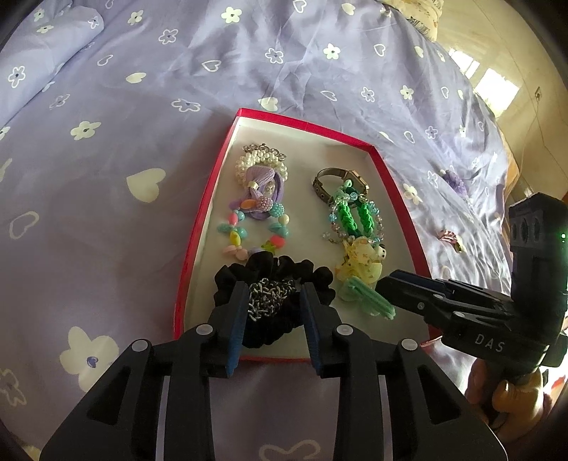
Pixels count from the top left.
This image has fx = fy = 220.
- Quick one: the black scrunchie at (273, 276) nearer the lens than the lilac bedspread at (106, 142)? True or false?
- true
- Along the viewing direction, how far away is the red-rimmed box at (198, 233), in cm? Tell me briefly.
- Relative to the camera, the red-rimmed box at (198, 233) sits at a depth of 14.4 centimeters.
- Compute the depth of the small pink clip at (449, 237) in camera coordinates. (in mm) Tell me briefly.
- The depth of the small pink clip at (449, 237) is 276 millimeters.
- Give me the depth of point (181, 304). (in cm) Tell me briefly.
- The depth of point (181, 304) is 11.1 centimeters.
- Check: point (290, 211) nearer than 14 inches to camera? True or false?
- true
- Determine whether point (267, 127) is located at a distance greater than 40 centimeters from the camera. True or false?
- false
